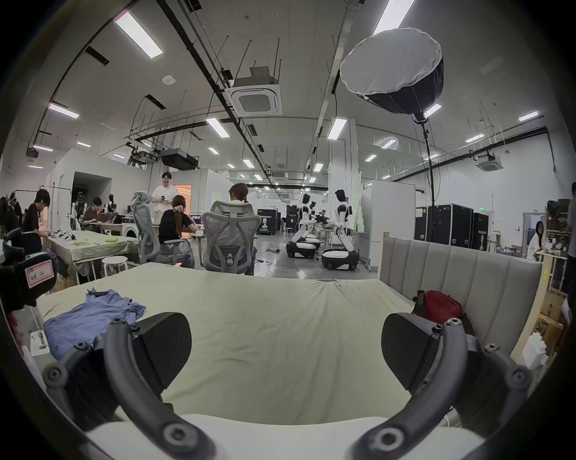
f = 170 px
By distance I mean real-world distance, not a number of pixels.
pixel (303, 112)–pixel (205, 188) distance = 16.4 ft
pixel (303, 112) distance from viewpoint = 17.6 ft
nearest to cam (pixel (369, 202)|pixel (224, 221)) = Pixel (224, 221)
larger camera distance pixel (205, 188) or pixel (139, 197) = Pixel (205, 188)
